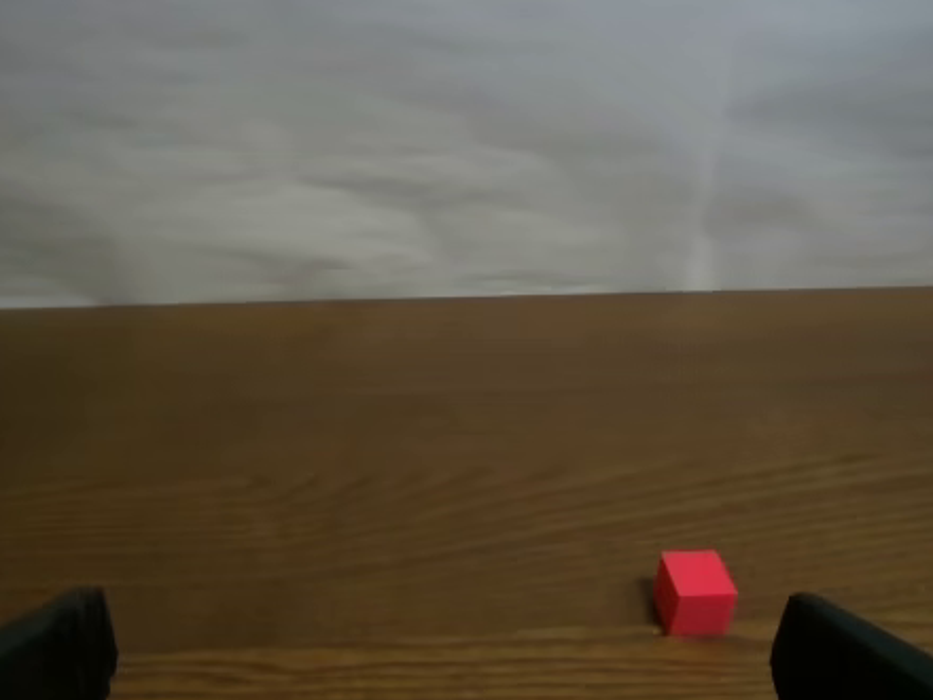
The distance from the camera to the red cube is 29.7 centimeters.
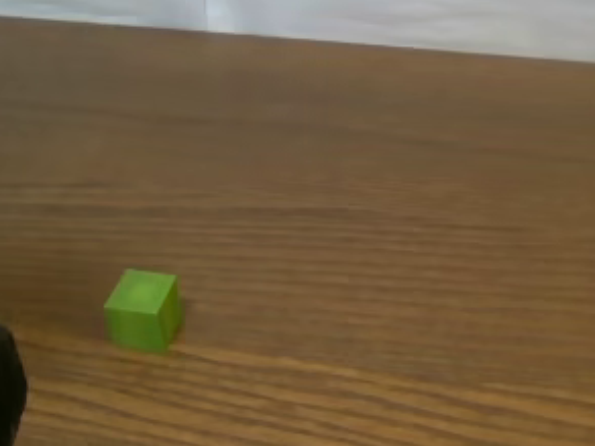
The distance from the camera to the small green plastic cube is 30.5 centimeters.
